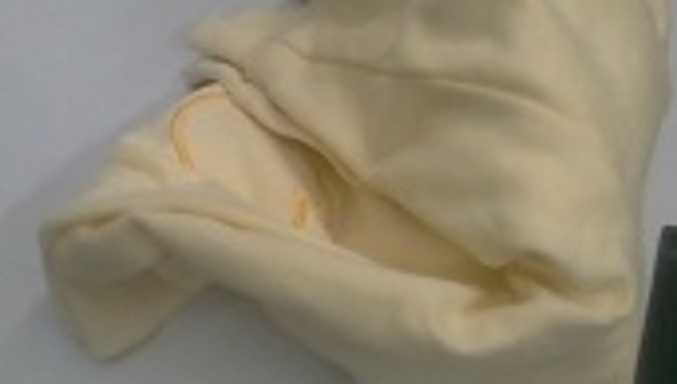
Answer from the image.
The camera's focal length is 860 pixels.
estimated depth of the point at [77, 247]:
8.4in
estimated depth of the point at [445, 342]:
7.6in
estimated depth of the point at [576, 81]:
8.1in
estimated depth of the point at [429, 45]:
8.5in
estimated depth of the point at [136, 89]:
11.6in
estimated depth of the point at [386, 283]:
7.7in
